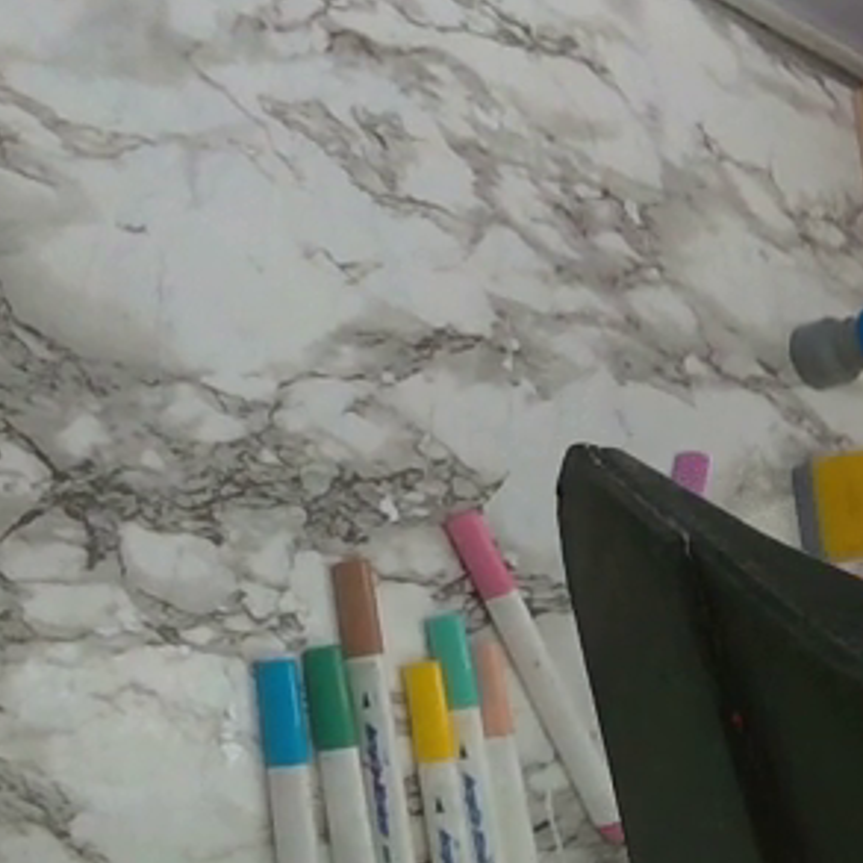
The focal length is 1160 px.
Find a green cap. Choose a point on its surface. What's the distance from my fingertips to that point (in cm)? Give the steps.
Where the fingertips would meet: pixel (225, 474), depth: about 14.9 cm
Green cap: pixel (325, 684), depth: about 35.0 cm
Forward = object depth - fingertip depth = 35.0 - 14.9 = 20.1 cm
Right of the fingertips: about 2.0 cm
Down from the fingertips: about 8.9 cm
Straight-line distance = sqrt(forward^2 + right^2 + down^2) = sqrt(20.1^2 + 2.0^2 + 8.9^2) = 22.1 cm
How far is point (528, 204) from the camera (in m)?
0.478
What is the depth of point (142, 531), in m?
0.342
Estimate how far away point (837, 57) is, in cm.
66.0
